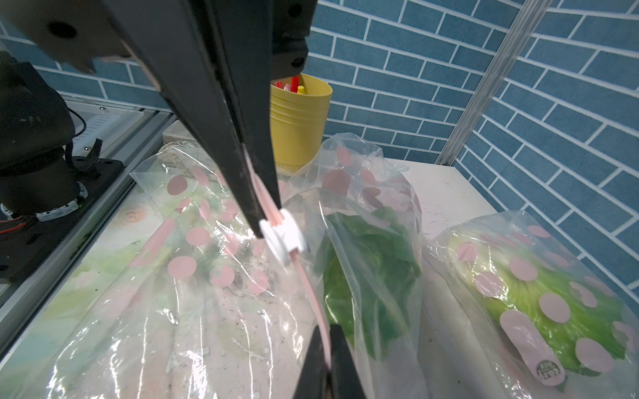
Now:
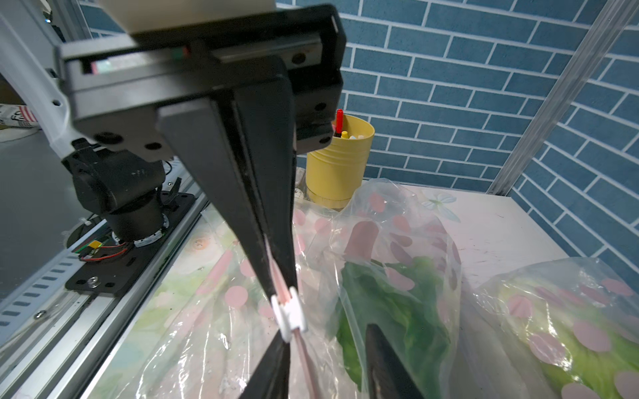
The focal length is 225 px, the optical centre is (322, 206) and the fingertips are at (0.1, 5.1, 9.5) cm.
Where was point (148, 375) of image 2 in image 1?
[64, 364]
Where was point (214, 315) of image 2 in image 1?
[155, 291]
